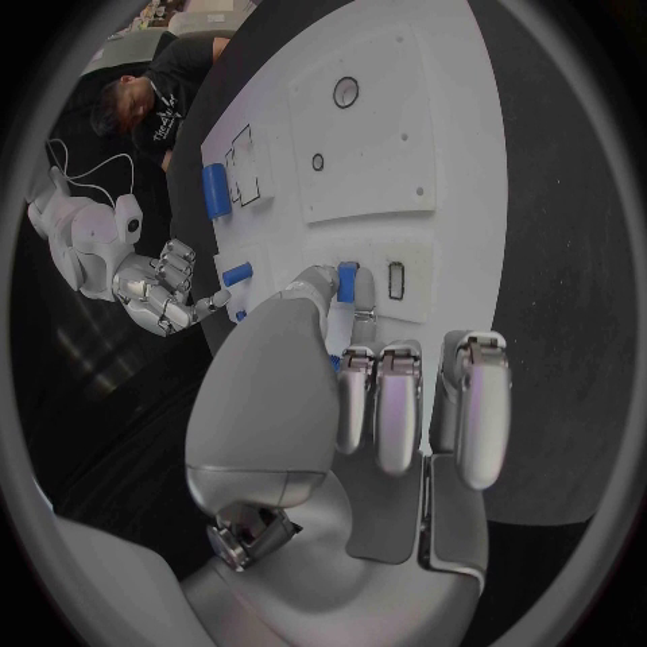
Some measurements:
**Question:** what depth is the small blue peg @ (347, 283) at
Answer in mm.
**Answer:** Its depth is about 137 mm.

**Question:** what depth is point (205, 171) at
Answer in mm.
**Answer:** Its depth is about 186 mm.

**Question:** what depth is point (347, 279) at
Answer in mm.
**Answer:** Its depth is about 136 mm.

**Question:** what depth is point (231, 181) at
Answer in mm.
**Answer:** Its depth is about 202 mm.

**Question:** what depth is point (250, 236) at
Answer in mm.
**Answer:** Its depth is about 224 mm.

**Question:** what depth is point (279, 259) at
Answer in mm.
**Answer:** Its depth is about 205 mm.

